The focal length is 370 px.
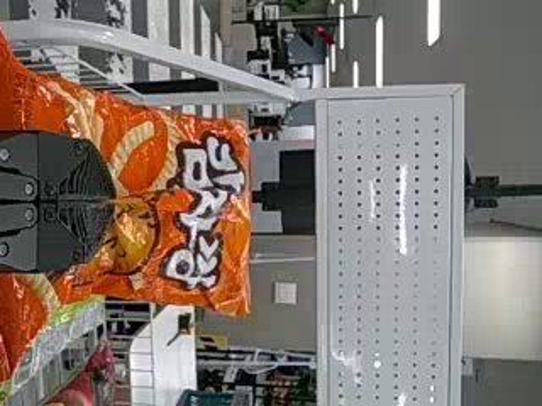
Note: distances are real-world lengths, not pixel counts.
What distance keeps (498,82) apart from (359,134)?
2702 millimetres

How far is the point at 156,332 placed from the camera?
43.96 inches

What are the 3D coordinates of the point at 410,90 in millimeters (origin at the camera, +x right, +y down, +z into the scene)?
(184, -150, 503)

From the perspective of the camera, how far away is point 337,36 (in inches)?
269.93

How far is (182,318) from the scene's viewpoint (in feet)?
4.350

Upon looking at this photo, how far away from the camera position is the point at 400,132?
0.505 meters

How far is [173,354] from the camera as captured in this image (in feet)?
4.083

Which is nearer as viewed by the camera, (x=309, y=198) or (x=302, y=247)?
(x=309, y=198)

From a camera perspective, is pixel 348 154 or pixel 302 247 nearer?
pixel 348 154

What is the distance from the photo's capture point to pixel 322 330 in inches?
20.52

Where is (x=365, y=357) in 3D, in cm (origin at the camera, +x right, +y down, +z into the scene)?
(12.9, 21.5, 52.1)

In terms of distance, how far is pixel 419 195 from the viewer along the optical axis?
508mm

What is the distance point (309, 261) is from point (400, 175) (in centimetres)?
170.7

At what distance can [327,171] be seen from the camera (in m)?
0.507

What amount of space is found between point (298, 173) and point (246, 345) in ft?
4.198

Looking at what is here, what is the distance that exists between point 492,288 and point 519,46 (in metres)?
1.591

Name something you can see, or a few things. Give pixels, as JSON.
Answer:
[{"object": "orange snack bag", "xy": [209, 279]}]
